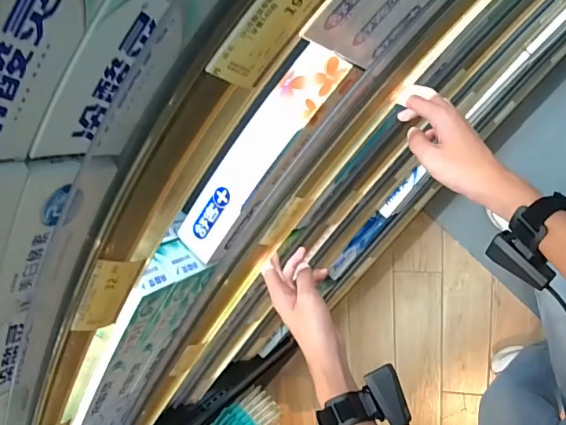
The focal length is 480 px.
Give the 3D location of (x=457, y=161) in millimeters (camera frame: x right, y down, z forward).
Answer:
(160, -51, 430)

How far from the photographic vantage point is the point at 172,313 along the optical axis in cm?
48.9

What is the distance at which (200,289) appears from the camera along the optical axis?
0.51 meters

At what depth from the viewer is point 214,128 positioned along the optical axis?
26.6cm

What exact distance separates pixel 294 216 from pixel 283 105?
14.1cm

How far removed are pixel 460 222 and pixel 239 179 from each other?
38.05 inches

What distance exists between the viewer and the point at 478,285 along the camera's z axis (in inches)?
49.97

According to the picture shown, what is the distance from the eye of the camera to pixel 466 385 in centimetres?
130.8

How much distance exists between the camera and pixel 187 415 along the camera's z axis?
0.88 m

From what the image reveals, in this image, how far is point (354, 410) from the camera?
466 mm

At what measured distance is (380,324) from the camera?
4.628 feet

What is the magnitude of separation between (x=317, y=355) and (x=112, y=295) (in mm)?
270

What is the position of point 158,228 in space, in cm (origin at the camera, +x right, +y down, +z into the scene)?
(-7.8, 0.8, 29.4)

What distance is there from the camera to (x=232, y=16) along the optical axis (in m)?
0.22

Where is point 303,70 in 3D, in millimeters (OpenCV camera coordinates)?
(13, -123, 409)

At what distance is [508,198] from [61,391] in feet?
1.37
